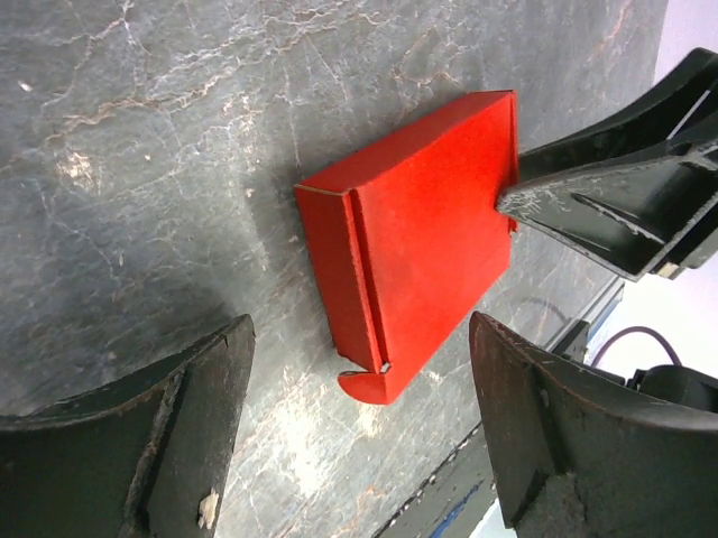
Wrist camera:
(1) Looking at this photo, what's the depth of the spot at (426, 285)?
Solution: 7 inches
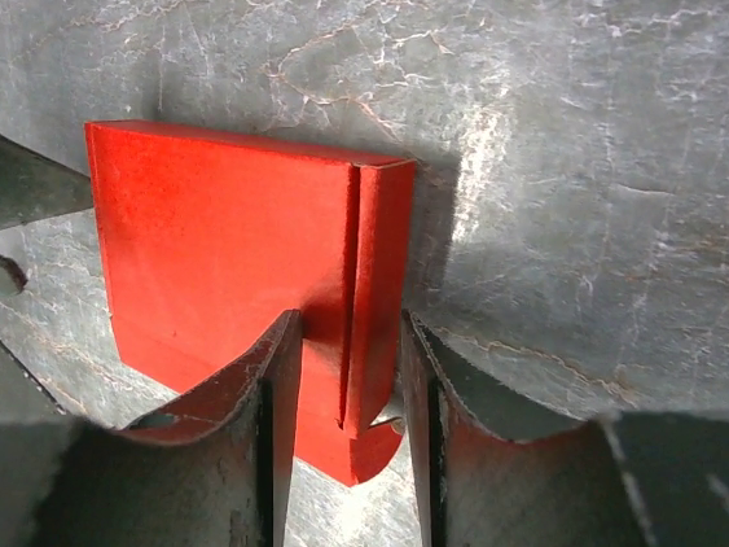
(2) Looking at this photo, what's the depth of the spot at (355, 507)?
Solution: 8 inches
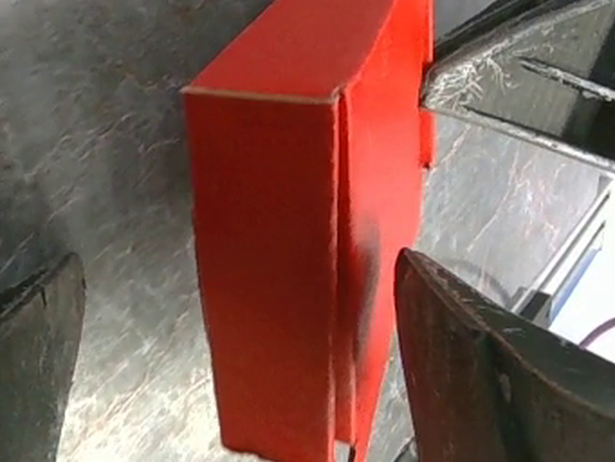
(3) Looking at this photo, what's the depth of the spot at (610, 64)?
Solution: 10 inches
